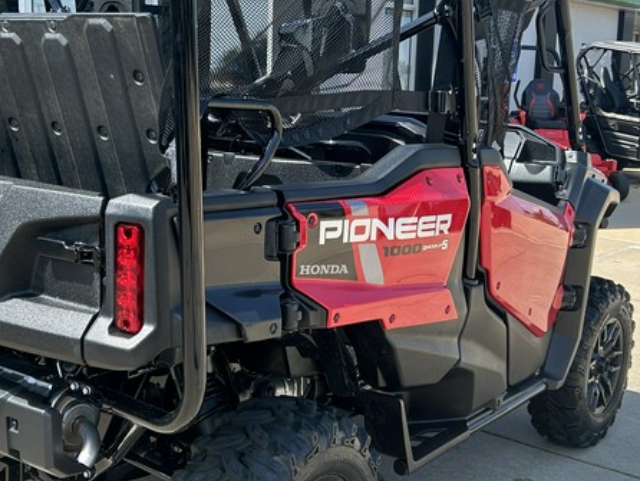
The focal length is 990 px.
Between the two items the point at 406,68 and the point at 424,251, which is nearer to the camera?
the point at 424,251

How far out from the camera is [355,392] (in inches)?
123

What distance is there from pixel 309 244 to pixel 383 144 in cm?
101

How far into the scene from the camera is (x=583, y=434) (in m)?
4.50

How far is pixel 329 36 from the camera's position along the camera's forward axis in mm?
2662

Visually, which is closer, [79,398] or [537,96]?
[79,398]

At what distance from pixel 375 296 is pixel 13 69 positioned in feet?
3.79

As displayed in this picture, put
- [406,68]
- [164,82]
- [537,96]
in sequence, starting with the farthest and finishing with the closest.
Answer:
[537,96], [406,68], [164,82]

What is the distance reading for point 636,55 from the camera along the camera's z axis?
14.5 metres

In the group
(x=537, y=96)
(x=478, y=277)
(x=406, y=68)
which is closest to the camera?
(x=478, y=277)

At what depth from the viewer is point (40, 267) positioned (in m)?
2.46

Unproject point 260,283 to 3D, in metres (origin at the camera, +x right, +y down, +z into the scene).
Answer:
(-0.15, 0.11, 2.52)

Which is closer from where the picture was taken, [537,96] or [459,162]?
[459,162]

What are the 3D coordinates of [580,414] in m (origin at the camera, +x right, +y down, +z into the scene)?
(1.13, 0.76, 4.41)

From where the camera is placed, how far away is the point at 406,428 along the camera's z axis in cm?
316

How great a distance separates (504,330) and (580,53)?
12.5 m

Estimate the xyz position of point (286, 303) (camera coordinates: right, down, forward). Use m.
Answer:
(-0.09, 0.16, 2.54)

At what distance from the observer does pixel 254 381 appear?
307cm

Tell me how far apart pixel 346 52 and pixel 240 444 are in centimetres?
109

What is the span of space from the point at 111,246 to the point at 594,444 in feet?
10.1

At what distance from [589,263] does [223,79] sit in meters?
2.30

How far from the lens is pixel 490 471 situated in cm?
427

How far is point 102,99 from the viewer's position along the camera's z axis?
7.68 ft
